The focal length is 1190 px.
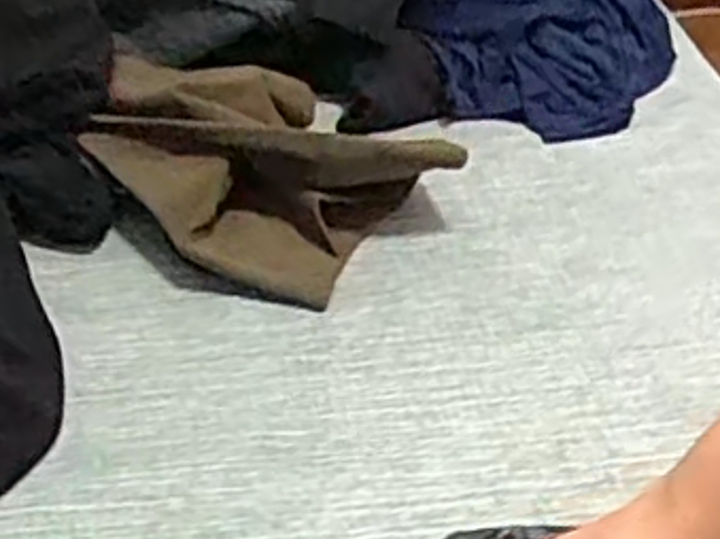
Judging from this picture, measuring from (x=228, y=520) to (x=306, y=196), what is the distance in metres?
0.239

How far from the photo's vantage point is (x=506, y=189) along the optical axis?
2.615 feet

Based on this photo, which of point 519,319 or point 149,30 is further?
point 149,30

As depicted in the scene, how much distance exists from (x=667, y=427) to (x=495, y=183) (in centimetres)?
24.0

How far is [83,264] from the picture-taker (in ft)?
2.401

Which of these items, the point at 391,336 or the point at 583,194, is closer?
the point at 391,336

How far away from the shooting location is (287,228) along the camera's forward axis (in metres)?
0.744

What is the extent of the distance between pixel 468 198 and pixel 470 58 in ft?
0.457

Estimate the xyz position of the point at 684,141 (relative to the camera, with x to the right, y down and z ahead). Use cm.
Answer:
(23.5, -9.3, 86.2)

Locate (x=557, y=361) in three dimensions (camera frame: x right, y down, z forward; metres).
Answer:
(0.110, 0.052, 0.664)

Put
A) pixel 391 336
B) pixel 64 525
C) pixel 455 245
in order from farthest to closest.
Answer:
pixel 455 245 → pixel 391 336 → pixel 64 525

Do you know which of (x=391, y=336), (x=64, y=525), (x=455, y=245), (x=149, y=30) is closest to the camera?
(x=64, y=525)

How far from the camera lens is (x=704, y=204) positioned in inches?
31.43

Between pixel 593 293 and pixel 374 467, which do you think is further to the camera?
pixel 593 293

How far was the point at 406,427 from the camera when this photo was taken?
2.036ft

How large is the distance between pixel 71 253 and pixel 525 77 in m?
0.356

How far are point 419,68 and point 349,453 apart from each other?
1.171 ft

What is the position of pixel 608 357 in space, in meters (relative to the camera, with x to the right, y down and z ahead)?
(0.139, 0.049, 0.666)

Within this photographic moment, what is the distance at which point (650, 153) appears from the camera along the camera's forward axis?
84.7cm

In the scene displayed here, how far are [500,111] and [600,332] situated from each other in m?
0.249

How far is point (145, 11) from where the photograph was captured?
32.90 inches

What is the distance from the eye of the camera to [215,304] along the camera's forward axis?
0.699 m

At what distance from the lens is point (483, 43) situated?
88.0 cm
